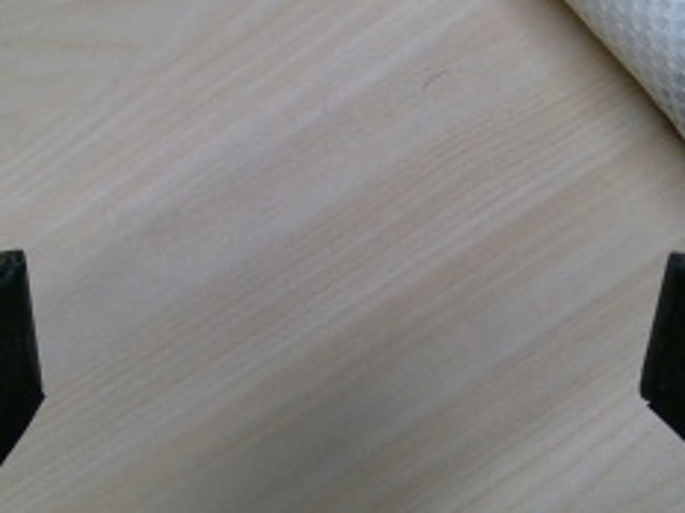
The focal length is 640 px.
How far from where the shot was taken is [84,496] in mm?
151

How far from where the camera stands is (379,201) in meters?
0.173

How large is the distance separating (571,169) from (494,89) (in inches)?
1.20

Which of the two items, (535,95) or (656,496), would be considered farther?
(535,95)

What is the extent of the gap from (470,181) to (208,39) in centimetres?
8.5

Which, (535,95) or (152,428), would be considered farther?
(535,95)

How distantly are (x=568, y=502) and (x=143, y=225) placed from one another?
0.127m

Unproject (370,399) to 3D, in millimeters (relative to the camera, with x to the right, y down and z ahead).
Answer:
(7, 36, 160)

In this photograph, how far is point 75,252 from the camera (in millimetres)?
167

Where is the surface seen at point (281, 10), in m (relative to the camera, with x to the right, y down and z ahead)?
(-0.018, -0.072, 0.187)

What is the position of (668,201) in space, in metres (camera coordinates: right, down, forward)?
(0.086, -0.014, 0.176)

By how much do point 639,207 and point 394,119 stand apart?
0.069m

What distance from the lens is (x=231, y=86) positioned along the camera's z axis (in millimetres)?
180

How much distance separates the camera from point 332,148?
0.579 ft

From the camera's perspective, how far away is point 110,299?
0.164m

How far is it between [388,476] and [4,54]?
0.159 m

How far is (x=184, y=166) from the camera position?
0.571 ft

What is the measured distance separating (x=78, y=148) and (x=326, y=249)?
0.075m

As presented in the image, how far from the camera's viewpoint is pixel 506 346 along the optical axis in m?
0.164

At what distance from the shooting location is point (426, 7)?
18.9 cm
